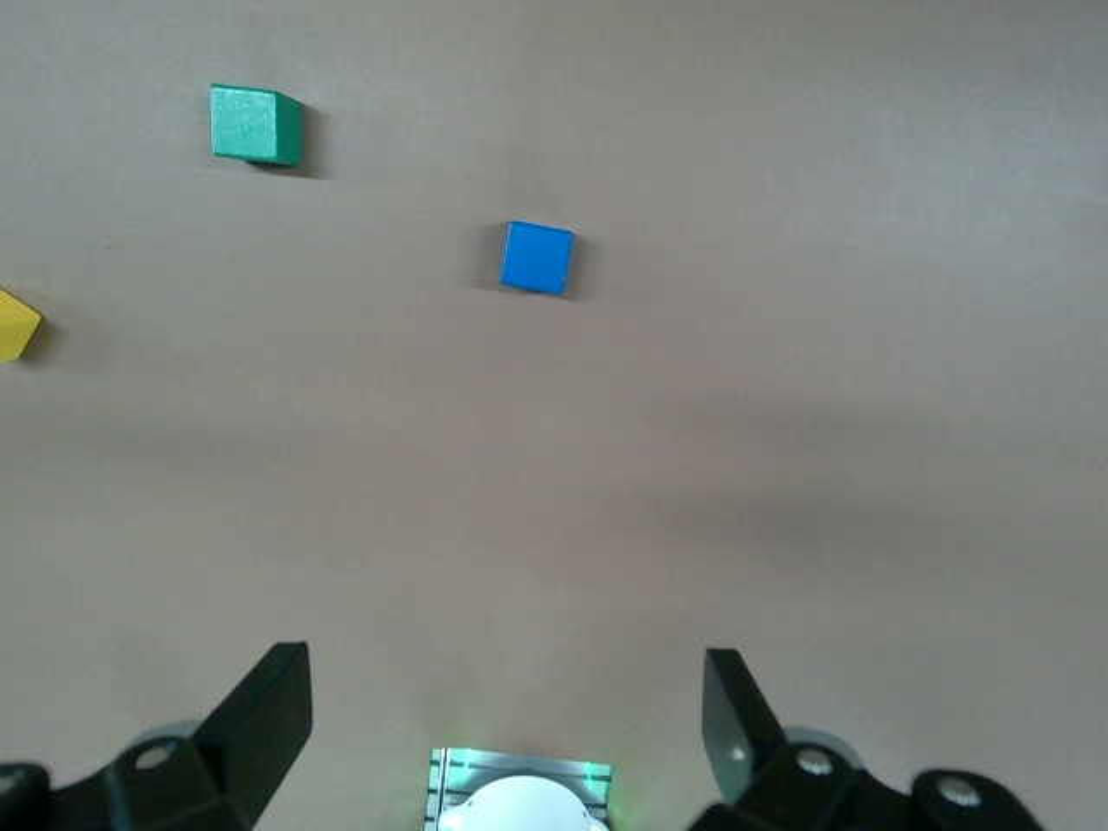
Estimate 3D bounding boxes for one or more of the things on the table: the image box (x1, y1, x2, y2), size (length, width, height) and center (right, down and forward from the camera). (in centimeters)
- green block: [209, 85, 303, 166]; [5.7, 5.1, 5.2]; [-22.5, -22.2, 51.9] cm

